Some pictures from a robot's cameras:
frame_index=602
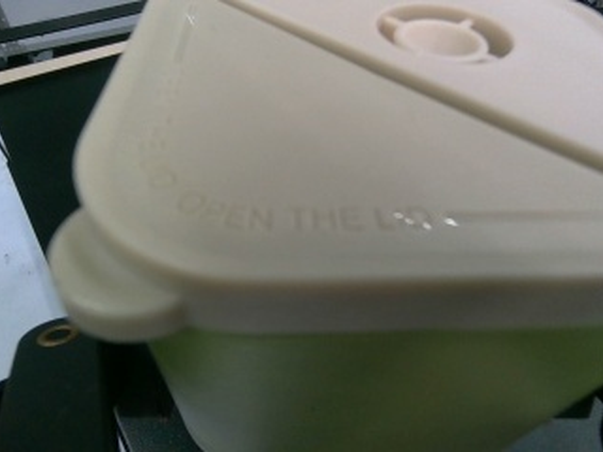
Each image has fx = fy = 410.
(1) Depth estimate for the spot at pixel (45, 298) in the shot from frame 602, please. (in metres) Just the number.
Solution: 0.322
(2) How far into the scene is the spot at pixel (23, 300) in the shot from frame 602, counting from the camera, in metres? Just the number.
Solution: 0.320
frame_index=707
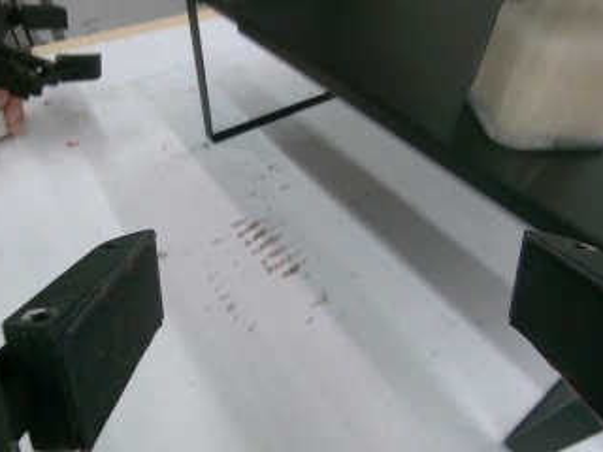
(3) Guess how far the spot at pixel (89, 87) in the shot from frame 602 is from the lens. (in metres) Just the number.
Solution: 0.265
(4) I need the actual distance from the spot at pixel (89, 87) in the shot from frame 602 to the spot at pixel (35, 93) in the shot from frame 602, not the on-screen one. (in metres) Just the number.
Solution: 0.033
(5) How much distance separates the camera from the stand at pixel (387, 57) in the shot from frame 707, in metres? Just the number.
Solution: 0.239
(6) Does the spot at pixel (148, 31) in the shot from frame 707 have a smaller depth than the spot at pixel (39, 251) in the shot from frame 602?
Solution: no
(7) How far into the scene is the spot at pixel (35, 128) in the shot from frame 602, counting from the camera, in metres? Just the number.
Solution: 0.235
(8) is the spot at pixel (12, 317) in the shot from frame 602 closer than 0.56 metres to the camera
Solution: yes
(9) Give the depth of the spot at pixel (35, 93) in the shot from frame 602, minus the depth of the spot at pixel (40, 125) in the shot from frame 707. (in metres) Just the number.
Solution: -0.174
